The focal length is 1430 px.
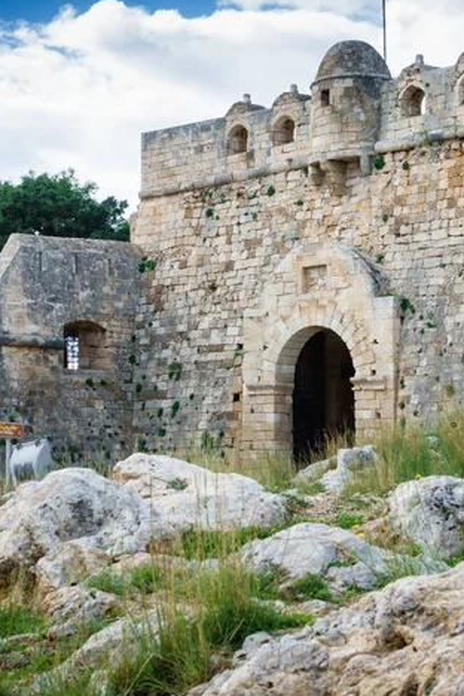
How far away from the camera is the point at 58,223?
3279cm

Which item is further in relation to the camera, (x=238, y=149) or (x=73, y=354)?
(x=73, y=354)

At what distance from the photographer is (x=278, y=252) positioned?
64.6ft

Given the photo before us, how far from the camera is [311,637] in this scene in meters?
6.58

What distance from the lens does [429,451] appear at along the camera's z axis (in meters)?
11.0

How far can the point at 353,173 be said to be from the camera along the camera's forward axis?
62.4 ft

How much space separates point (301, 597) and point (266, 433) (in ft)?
39.1

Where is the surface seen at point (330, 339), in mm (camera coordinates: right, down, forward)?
(1507, -125, 21787)

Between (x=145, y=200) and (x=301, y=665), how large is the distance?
15977 mm

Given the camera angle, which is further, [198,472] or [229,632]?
[198,472]

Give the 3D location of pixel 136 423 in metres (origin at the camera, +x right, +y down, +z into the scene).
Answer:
(-1.42, 1.11, 21.16)

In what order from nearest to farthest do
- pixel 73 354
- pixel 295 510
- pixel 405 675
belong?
pixel 405 675 < pixel 295 510 < pixel 73 354

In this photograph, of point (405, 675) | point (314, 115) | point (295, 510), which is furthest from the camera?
point (314, 115)

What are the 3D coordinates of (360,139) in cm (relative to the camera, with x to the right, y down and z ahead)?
(170, -276, 1880)

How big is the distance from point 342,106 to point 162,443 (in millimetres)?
5445

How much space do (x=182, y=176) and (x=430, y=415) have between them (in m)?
6.15

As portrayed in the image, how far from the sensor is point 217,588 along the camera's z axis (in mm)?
6954

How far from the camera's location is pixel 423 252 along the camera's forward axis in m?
18.0

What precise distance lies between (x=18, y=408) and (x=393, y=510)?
40.4 feet

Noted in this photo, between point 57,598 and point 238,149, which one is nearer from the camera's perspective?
point 57,598

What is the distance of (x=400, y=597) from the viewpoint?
248 inches

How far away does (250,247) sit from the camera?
66.0 feet

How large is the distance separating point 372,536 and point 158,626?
192 centimetres
